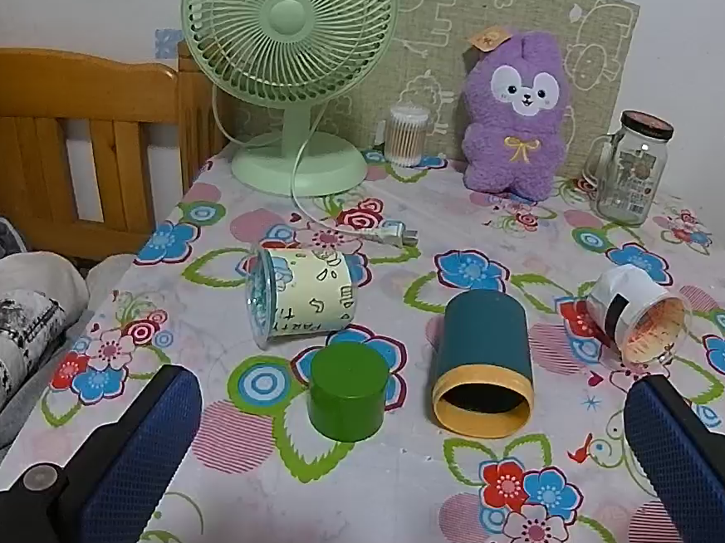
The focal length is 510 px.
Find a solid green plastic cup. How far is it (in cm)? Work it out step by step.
Pixel: (346, 390)
Endpoints: (308, 387), (385, 396)
Apparent size = √((385 - 308)² + (396 - 387)²) = 78 px
Real size ≈ 4.7 cm
Distance from the camera = focal length · real size / apparent size = 510 · 4.7 / 78 = 30.7 cm
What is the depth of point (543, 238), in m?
0.585
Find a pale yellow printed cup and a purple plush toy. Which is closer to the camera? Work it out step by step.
Pale yellow printed cup: pixel (303, 297), depth ≈ 35.6 cm
Purple plush toy: pixel (516, 114), depth ≈ 62.6 cm
Compare the depths: 35.6 < 62.6
Closer to the camera: pale yellow printed cup
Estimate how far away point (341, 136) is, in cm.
74.0
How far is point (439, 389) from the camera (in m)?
0.312
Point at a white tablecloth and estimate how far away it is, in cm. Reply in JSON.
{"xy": [371, 484], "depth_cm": 28.5}
